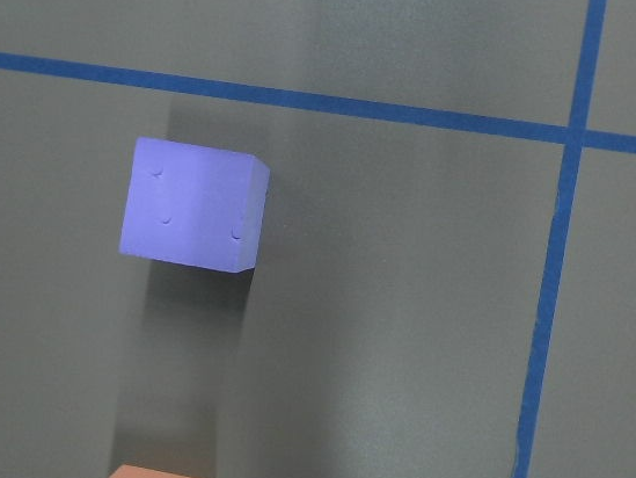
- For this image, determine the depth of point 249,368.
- ~32.7 cm
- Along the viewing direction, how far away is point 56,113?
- ~33.2 cm
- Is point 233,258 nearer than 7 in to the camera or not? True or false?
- false
